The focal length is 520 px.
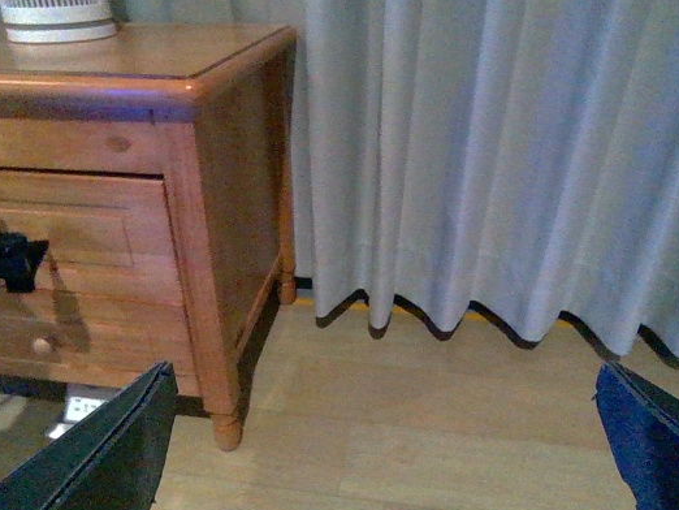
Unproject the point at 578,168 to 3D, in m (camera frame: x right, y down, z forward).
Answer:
(0.339, -0.123, 0.734)

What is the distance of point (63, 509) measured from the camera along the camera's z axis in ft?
0.22

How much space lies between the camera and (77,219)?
54.6 centimetres

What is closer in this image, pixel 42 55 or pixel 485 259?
pixel 42 55

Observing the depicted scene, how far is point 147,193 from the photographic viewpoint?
51.8 centimetres

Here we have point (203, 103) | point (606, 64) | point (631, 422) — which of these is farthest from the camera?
point (606, 64)

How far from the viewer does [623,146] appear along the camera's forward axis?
2.521 ft

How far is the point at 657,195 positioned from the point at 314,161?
0.51 metres

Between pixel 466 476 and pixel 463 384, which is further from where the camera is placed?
pixel 463 384

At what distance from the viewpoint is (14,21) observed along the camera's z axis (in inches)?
25.06

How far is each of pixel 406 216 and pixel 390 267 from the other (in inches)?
3.59

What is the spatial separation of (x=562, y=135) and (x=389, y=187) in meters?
0.26

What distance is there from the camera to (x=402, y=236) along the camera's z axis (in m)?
0.91

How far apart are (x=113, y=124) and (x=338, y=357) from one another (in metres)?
0.56

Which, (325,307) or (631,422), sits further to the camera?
(325,307)

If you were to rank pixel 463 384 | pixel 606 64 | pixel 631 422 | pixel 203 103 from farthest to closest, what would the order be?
pixel 463 384, pixel 606 64, pixel 203 103, pixel 631 422

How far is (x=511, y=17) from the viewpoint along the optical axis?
2.135ft

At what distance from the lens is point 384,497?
668mm

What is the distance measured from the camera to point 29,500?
2.56 inches

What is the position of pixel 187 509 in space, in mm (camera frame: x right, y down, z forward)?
(-194, 327, 655)

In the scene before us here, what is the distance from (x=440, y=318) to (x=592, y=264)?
0.27 metres

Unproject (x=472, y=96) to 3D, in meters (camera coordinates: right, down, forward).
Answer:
(0.191, -0.227, 0.746)

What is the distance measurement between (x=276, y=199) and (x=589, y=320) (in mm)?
591
